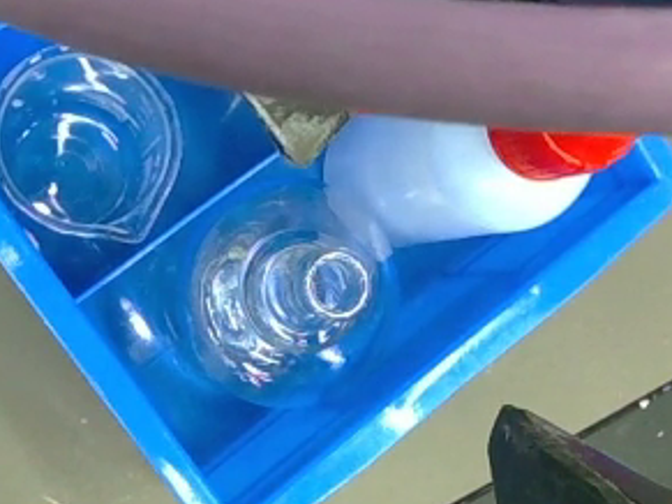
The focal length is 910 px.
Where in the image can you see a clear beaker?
(77, 144)

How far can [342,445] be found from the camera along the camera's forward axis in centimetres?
27.7

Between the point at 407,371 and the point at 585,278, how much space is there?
0.220 feet

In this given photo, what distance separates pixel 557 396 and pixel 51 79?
0.249 meters

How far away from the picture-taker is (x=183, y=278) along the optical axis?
31.3 centimetres

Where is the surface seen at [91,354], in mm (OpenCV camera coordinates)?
(-70, 29, 251)

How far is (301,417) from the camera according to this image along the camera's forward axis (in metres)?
0.315

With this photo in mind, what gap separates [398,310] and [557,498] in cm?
22.9

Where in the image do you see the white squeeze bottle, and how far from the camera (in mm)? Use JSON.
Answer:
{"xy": [453, 179], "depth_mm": 270}

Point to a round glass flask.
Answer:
(280,294)

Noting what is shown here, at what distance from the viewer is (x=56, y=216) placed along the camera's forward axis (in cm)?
26.5

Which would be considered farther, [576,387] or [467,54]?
[576,387]

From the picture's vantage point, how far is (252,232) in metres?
0.304

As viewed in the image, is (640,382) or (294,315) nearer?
(294,315)

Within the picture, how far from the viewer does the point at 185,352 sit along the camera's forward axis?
0.343 metres

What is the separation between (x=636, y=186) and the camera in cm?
31.8

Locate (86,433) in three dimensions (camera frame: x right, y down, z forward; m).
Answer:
(-0.095, 0.069, 0.331)

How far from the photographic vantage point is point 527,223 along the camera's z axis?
270mm

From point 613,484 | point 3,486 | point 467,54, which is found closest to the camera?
point 467,54
